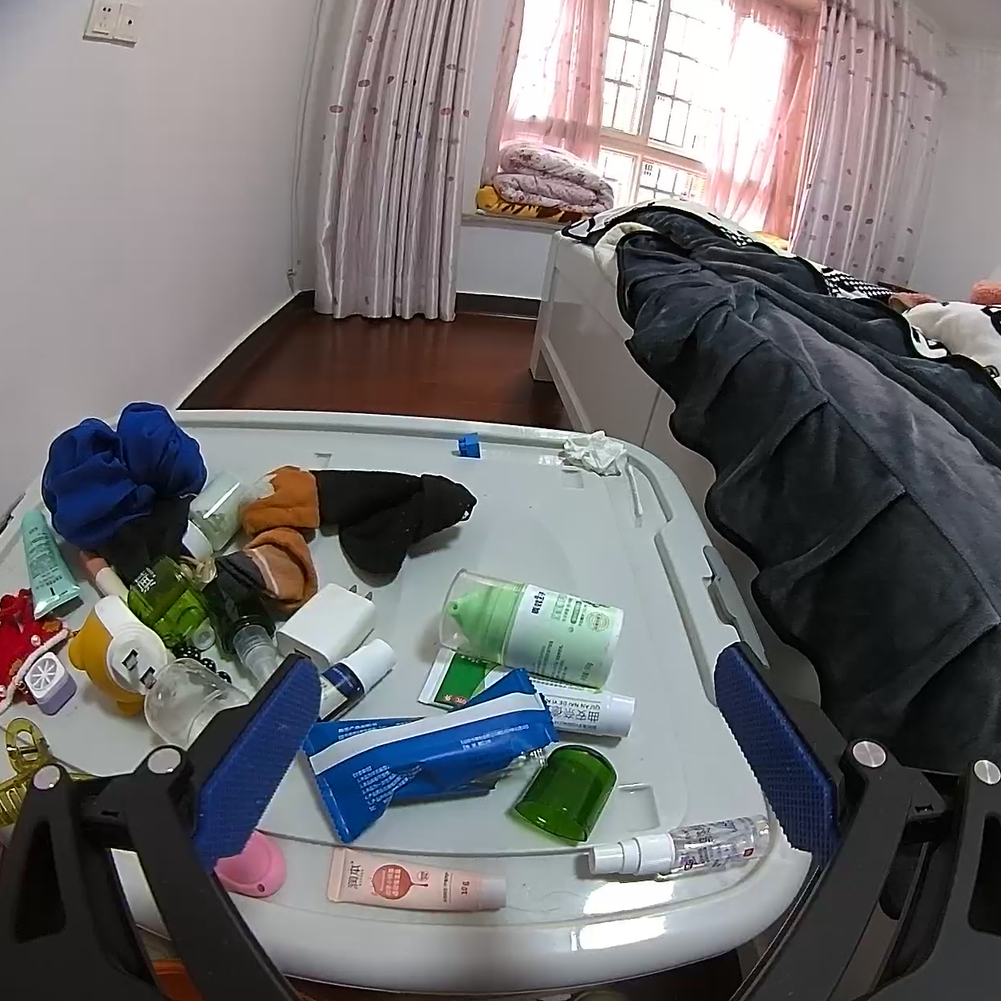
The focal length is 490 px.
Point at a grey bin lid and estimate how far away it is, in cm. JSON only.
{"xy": [593, 525], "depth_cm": 39.0}
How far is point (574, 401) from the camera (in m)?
1.040
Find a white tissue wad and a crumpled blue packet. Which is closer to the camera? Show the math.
White tissue wad: at (595, 451), depth ≈ 44.0 cm
Crumpled blue packet: at (426, 752), depth ≈ 19.3 cm
Comparison: 19.3 < 44.0
Closer: crumpled blue packet
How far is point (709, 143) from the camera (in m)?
2.000
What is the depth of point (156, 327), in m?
0.814
